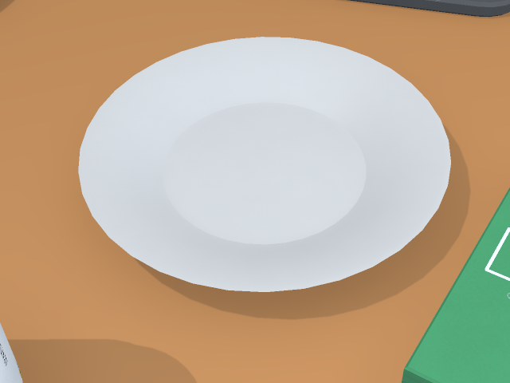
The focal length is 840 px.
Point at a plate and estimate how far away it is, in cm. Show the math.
Location: (264, 164)
Endpoints: (79, 164), (450, 164)
Apparent span = 450 - 79 = 371 px
True span ≈ 17.0 cm
Distance = focal length × true span / apparent span = 840 × 17.0 / 371 = 38.5 cm
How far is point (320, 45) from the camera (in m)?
0.45
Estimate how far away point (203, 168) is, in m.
0.41
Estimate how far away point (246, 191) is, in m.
0.39
